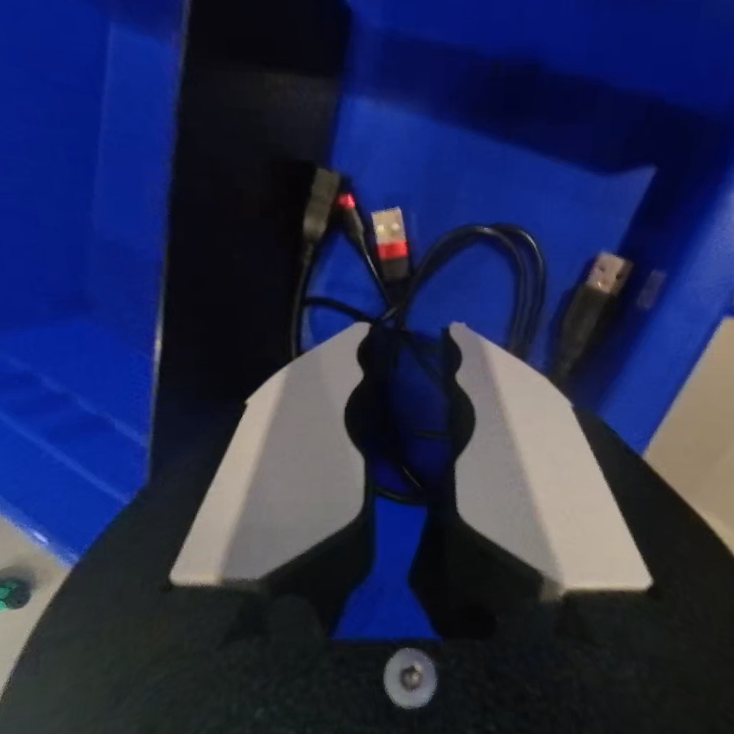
distance from camera to pixel (441, 205)	0.18 metres
pixel (565, 124) depth (from camera)	0.15 metres
pixel (284, 418) camera range	0.09 metres
